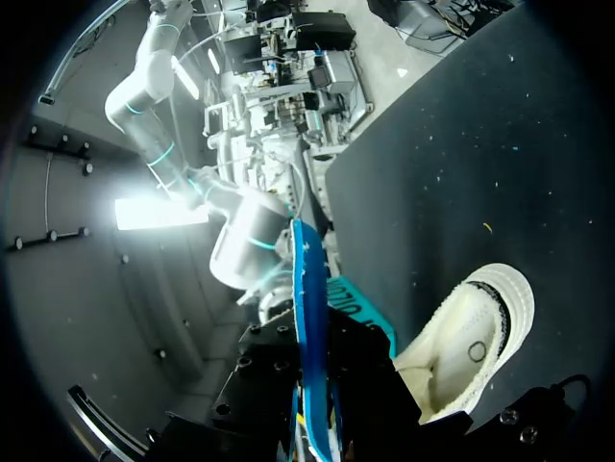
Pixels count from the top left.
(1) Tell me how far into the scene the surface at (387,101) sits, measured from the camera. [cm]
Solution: ~118.5cm.
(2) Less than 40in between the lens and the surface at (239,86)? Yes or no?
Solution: No.
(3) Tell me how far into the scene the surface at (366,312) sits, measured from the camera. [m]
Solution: ~0.445m.
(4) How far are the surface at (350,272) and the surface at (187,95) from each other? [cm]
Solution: ~503.3cm.
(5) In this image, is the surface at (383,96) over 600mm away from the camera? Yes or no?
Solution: Yes.
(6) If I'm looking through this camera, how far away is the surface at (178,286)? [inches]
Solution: ~112.7in.
